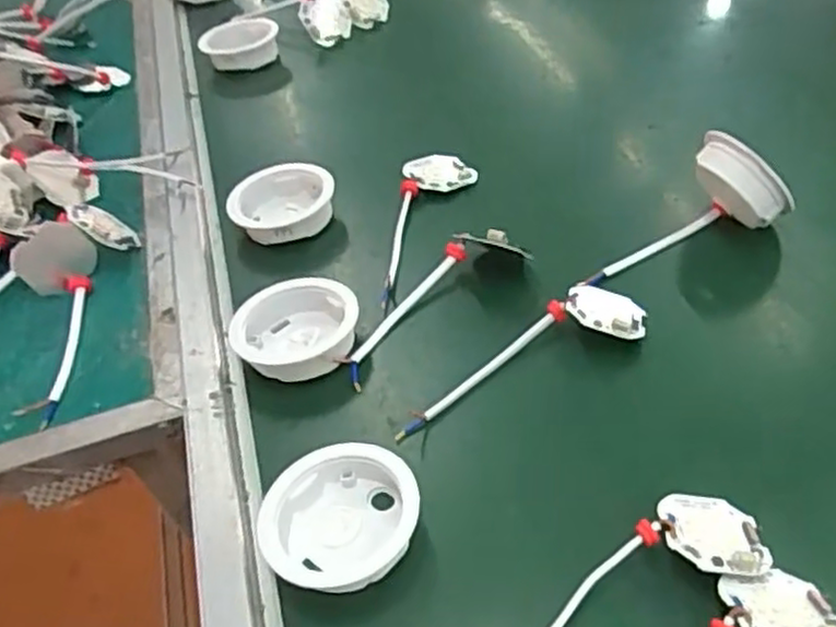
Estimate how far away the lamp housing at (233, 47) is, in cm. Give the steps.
Edges: (197, 48), (277, 41)
Actual span ≈ 7.6 cm
Apparent span = √((277 − 197)² + (48 − 41)²) = 80 px
Focal length ≈ 760 px
Distance = focal length × actual span ÷ apparent span = 760 × 7.6 ÷ 80 = 72.2 cm
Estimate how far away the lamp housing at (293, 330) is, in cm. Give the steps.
Edges: (227, 330), (355, 330)
Actual span ≈ 7.5 cm
Apparent span = 355 − 227 = 128 px
Distance = focal length × actual span ÷ apparent span = 760 × 7.5 ÷ 128 = 44.5 cm
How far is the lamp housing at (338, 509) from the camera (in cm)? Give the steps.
Edges: (257, 516), (419, 516)
Actual span ≈ 7.7 cm
Apparent span = 419 − 257 = 162 px
Distance = focal length × actual span ÷ apparent span = 760 × 7.7 ÷ 162 = 36.1 cm
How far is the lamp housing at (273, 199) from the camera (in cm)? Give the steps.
Edges: (225, 203), (332, 203)
Actual span ≈ 7.5 cm
Apparent span = 332 − 225 = 107 px
Distance = focal length × actual span ÷ apparent span = 760 × 7.5 ÷ 107 = 53.3 cm
